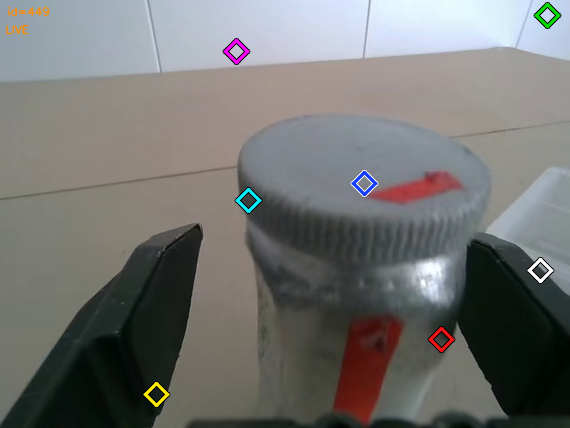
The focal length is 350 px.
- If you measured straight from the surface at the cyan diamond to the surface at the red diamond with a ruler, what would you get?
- ~1.9 in
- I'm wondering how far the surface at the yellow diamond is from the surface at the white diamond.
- ~3.2 in
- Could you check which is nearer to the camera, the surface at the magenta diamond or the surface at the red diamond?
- The surface at the red diamond
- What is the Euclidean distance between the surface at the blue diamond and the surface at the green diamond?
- ~39.4 in
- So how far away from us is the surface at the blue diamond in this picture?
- ~2.4 in
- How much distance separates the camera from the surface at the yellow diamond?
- ~2.7 in
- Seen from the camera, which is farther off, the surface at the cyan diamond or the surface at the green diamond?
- The surface at the green diamond
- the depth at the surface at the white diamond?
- ~2.7 in
